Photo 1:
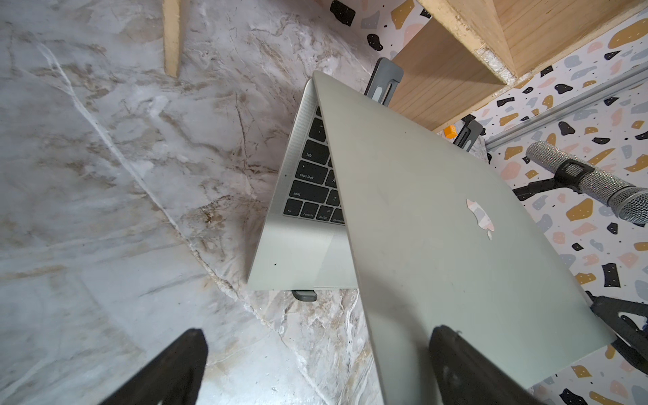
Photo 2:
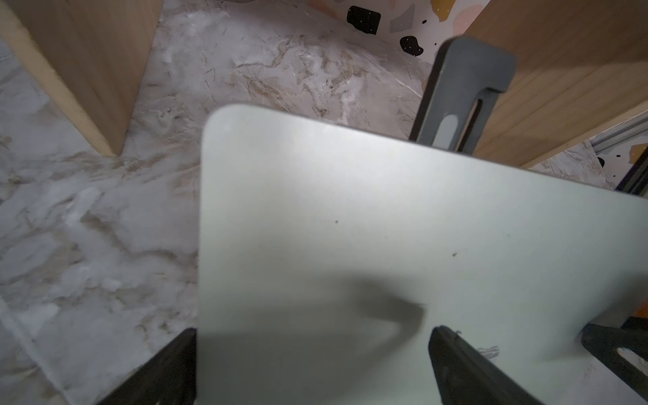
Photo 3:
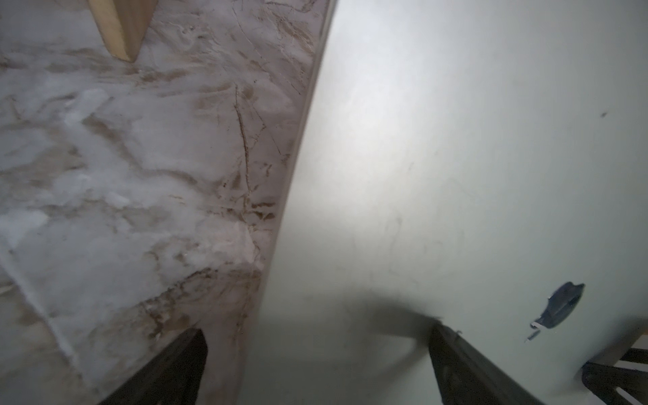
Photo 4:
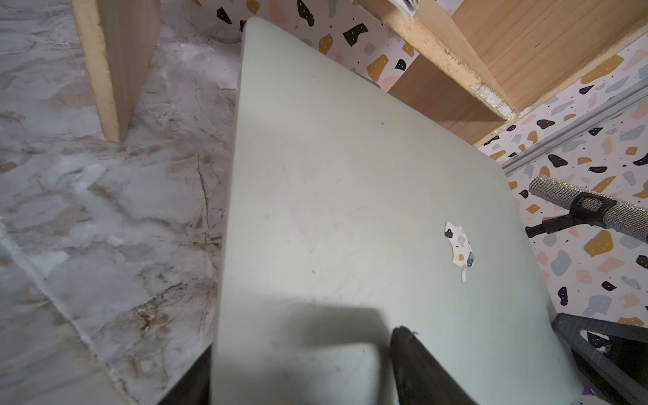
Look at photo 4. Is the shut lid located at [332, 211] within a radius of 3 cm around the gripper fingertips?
No.

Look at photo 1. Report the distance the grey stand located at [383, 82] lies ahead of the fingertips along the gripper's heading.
Around 17.6 cm.

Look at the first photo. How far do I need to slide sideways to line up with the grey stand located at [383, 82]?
Right: 5.9 cm.

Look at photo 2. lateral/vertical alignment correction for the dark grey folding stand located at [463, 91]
Right: 5.1 cm, up: 8.7 cm.

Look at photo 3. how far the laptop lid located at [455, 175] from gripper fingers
Around 8.0 cm.

